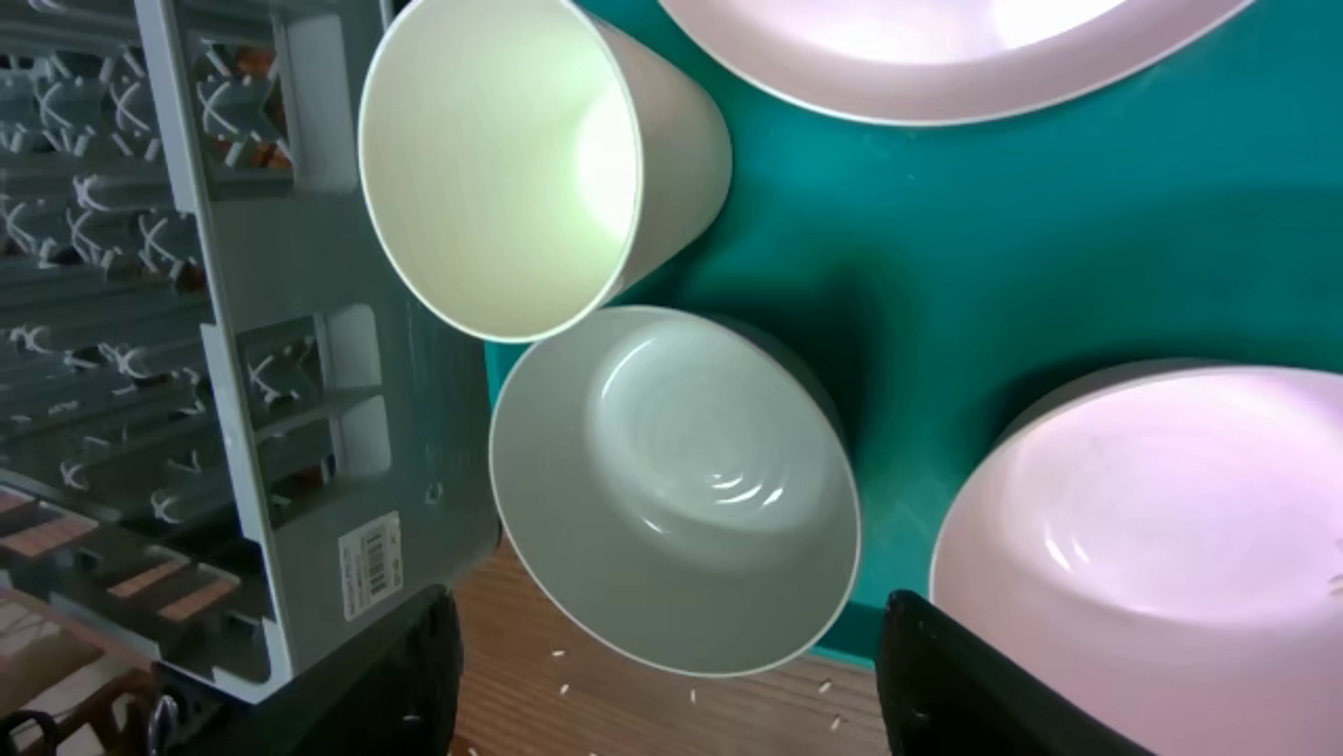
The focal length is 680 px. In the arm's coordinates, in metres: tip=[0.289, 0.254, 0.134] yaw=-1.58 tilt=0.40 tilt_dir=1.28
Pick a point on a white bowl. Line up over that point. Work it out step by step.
White bowl: at (678, 494)
Going straight down, the gripper lands at: (812, 389)
Offset right in the picture ≈ -0.050 m
Offset up in the picture ≈ -0.057 m
Picture right, in the arm's axes = (cos(yaw), sin(yaw)) = (cos(-1.58), sin(-1.58)) = (-0.009, -1.000)
Picture up, in the arm's axes = (-sin(yaw), cos(yaw)) = (1.000, -0.009)
Move = offset right × picture right + offset up × picture up = -0.050 × (-0.009, -1.000) + (-0.057) × (1.000, -0.009) = (-0.057, 0.051) m
New position = tip + move = (0.289, 0.254) + (-0.057, 0.051) = (0.232, 0.305) m
Length of the move = √((-0.057)² + 0.051²) = 0.076 m
Lined up already (within 0.02 m)? 0.076 ≥ 0.02, so no
